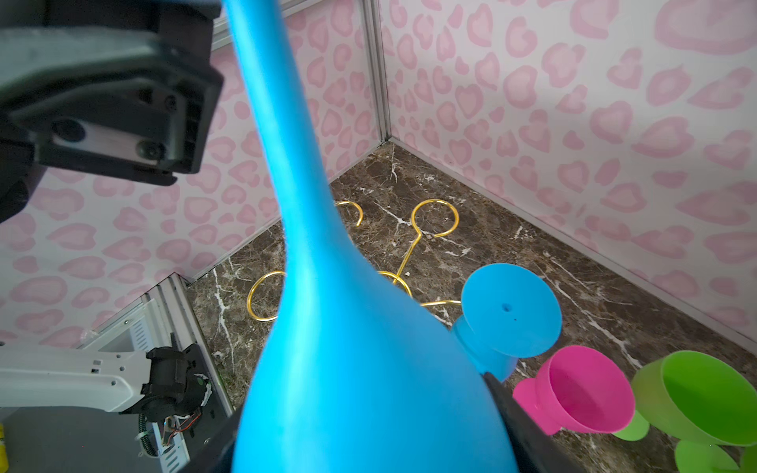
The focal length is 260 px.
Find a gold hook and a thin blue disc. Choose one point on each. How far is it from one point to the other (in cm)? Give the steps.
Gold hook: pixel (264, 319), depth: about 58.1 cm
Thin blue disc: pixel (511, 306), depth: about 22.1 cm
Difference across the image: about 37.6 cm
Depth difference = 58.1 - 22.1 = 36.0 cm
Total distance = sqrt(difference across the image^2 + depth difference^2) = sqrt(37.6^2 + 36.0^2) = 52.1 cm
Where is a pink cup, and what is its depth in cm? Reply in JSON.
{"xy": [577, 396], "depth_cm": 34.9}
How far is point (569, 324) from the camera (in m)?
0.487
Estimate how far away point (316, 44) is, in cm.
62.8
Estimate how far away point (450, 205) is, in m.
0.682
